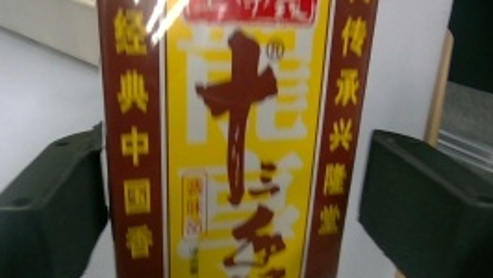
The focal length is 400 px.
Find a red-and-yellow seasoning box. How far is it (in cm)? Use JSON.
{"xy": [238, 36], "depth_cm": 7.5}
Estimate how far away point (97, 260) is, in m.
0.171
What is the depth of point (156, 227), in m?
0.080
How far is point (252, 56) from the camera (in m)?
0.076
